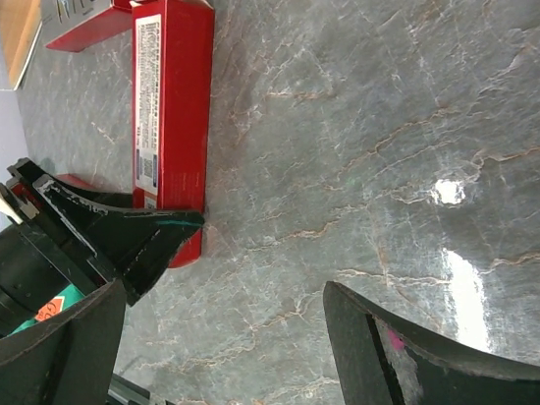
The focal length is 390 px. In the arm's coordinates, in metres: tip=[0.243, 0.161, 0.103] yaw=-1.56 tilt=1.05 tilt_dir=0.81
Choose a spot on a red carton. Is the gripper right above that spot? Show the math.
Red carton: pixel (173, 29)
Spot straight below the gripper: (359, 251)
Error right in the image: about -0.121 m
Error up in the image: about 0.130 m
Image right, in the arm's axes = (cos(yaw), sin(yaw)) = (cos(-1.56), sin(-1.56)) = (0.011, -1.000)
Image up, in the arm's axes = (-sin(yaw), cos(yaw)) = (1.000, 0.011)
Move = error right * image right + error up * image up = -0.121 * (0.011, -1.000) + 0.130 * (1.000, 0.011) = (0.129, 0.122) m
New position = tip + move = (0.243, 0.161) + (0.129, 0.122) = (0.372, 0.283) m
Distance to move = sqrt(0.129^2 + 0.122^2) = 0.178 m
Lined up (within 0.02 m)? 0.178 >= 0.02, so no
